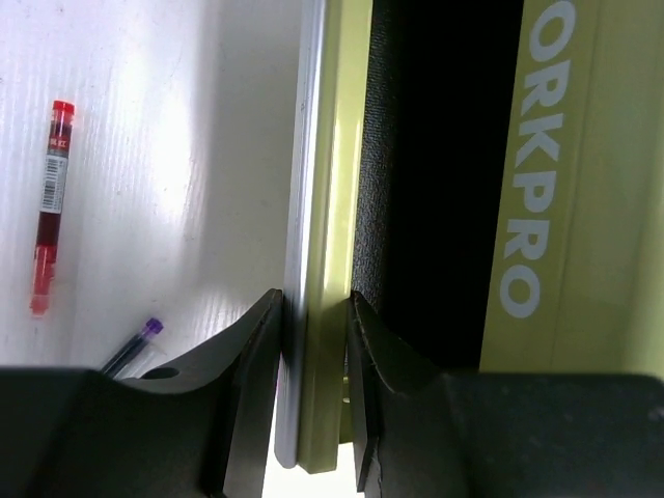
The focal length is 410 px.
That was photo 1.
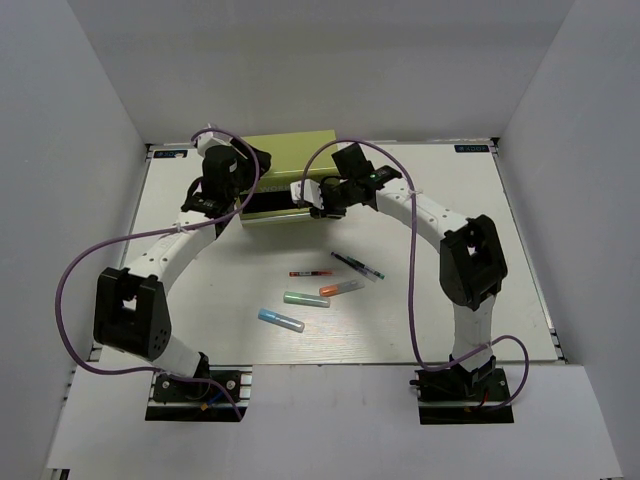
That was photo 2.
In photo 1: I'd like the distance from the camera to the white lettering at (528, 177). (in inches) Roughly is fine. 5 in
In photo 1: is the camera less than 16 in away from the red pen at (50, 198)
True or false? true
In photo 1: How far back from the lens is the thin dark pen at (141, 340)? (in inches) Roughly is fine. 9 in
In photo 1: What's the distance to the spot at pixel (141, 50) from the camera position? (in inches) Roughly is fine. 9 in
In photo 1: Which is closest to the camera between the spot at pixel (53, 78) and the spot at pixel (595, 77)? the spot at pixel (595, 77)
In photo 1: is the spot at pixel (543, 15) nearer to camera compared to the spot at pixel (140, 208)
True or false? true
